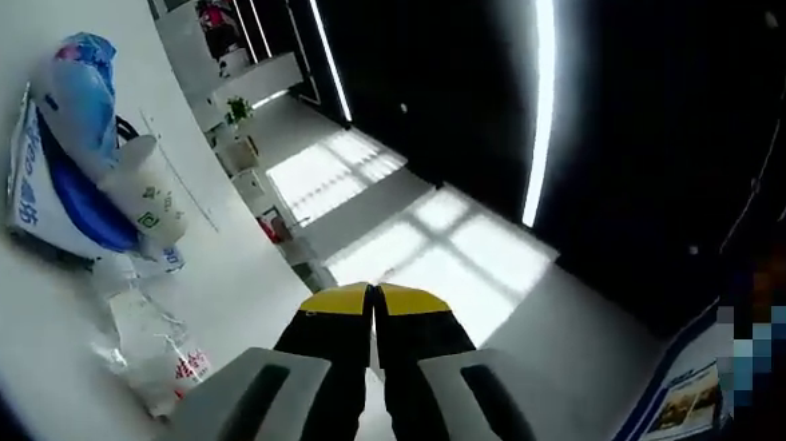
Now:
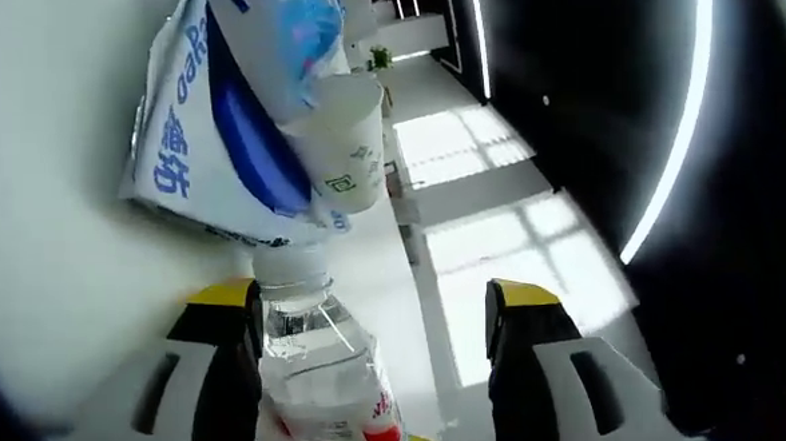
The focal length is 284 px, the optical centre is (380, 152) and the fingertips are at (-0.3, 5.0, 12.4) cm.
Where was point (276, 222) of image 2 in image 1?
[106, 253]
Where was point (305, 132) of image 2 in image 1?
[112, 186]
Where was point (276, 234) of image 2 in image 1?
[98, 256]
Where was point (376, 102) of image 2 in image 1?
[150, 151]
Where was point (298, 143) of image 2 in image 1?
[111, 195]
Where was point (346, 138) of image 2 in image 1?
[140, 179]
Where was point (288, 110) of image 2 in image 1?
[99, 173]
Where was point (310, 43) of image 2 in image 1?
[98, 121]
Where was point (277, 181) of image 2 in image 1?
[101, 225]
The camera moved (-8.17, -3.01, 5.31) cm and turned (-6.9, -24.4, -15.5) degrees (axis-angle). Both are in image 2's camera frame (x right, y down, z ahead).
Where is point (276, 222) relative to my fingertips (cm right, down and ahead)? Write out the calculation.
In image 1: (106, 253)
Lens distortion: noticeable, but triangulation still works here
Without the rotation = (106, 253) rotated by (6.9, 24.4, 15.5) degrees = (273, 154)
Parallax in y = 154 - 222 = -68 px
Pixels from centre = 154 - 152 = 2 px
Depth = (focal length × move down - pixels from centre × move ahead) / parallax = (284 × (-3.01) - 2 × 5.31) / (-68) = (-854.84 - 10.62) / (-68) = -865.46 / (-68) = 12.7 cm
Right of the camera ≈ -5.0 cm
Down from the camera ≈ 3.4 cm
From the fingertips = (right, down, depth) - fingertips = (-5.0, 3.4, 12.7) - (-0.3, 5.0, 12.4) = (-4.7, -1.6, 0.3) cm
Between the fingers? maybe
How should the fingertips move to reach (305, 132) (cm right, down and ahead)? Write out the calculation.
In image 1: (112, 186)
Lens distortion: too large to triangulate
Depth ≈ 15.7 cm
Right of the camera ≈ -4.3 cm
Down from the camera ≈ -1.1 cm
From the fingertips = (right, down, depth) - fingertips = (-4.3, -1.1, 15.7) - (-0.3, 5.0, 12.4) = (-4.0, -6.1, 3.3) cm
Between the fingers? no
